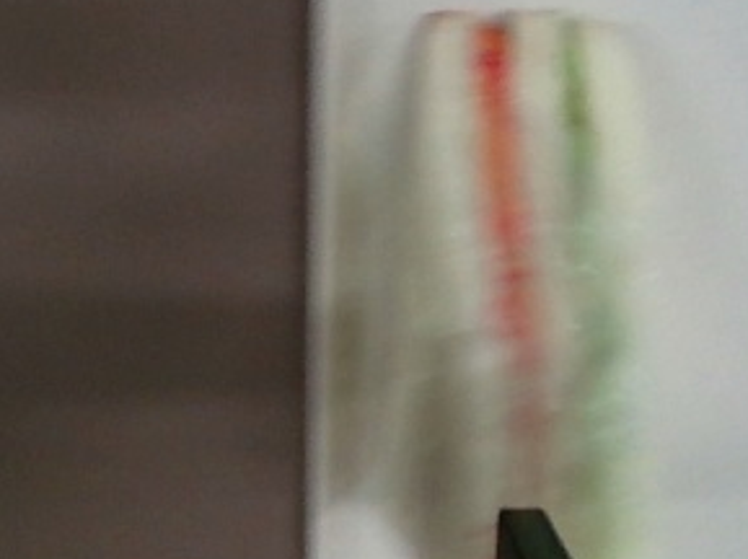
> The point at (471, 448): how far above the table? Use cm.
2.1 centimeters
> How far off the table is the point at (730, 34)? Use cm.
0.0 centimeters
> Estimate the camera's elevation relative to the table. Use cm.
26.2 centimeters
